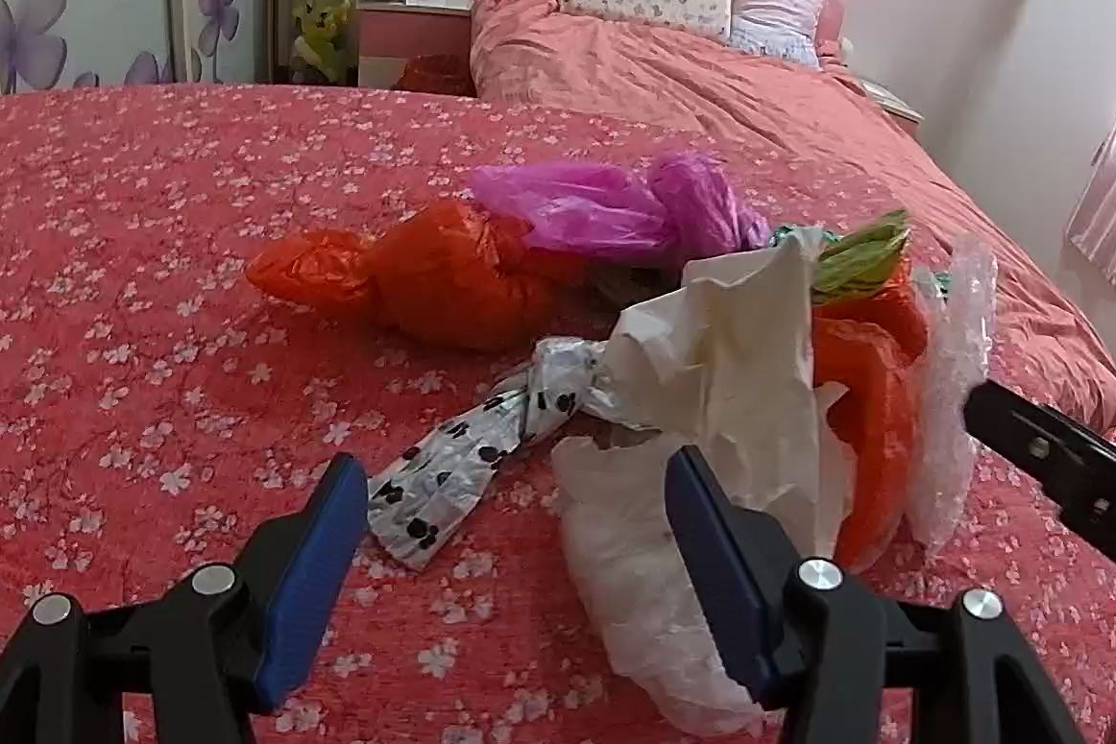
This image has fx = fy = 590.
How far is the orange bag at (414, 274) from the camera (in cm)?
23.9
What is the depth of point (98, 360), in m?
0.21
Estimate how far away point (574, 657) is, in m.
0.16
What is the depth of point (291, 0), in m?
2.04
